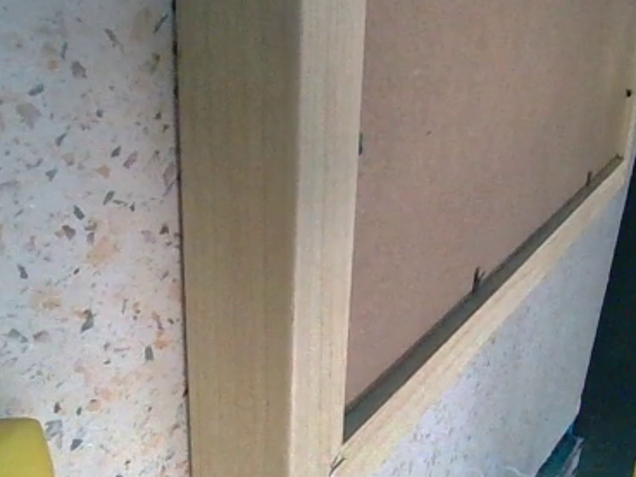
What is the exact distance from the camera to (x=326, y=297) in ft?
0.387

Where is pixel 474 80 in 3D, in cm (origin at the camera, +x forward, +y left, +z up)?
(18.4, -4.4, 4.4)

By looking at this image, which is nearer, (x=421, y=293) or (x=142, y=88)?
(x=142, y=88)

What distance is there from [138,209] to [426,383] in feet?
0.331

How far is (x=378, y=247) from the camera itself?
154 mm

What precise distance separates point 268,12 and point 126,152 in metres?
0.031

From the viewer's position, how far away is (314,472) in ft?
0.432

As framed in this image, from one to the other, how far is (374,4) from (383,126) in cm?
2.6

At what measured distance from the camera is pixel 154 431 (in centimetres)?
12.8

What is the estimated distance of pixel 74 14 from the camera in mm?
92

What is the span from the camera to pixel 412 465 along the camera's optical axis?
10.24 inches

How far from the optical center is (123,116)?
104 millimetres

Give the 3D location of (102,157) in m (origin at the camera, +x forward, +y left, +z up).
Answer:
(0.103, 0.033, 0.012)

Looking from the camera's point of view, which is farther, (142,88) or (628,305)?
(628,305)

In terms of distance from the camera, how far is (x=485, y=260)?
22.4 cm

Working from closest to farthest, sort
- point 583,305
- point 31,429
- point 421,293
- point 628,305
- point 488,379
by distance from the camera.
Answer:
point 31,429, point 421,293, point 488,379, point 583,305, point 628,305

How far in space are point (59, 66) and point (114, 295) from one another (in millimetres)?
38

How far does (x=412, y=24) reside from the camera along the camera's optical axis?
14.7cm

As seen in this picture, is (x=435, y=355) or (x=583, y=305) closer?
(x=435, y=355)

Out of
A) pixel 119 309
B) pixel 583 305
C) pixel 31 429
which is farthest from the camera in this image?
pixel 583 305

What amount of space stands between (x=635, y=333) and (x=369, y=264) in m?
0.599

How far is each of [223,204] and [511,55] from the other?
0.421 feet

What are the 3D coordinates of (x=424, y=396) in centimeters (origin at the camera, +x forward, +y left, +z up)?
(18.2, -2.9, -4.2)
